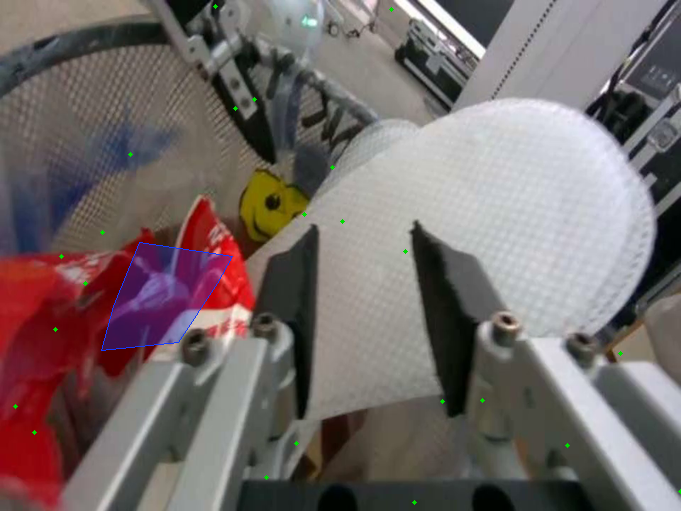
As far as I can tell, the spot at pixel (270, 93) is 24cm from the camera.
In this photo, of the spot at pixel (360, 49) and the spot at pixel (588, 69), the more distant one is the spot at pixel (360, 49).
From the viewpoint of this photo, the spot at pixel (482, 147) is 18cm away.
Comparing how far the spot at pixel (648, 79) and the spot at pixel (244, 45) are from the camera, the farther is the spot at pixel (648, 79).
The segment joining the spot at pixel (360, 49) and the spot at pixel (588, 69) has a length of 151cm.
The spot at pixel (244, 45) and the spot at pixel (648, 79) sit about 301cm from each other.
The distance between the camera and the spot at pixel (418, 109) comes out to 225cm.
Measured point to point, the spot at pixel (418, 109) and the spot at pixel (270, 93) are 218cm apart.
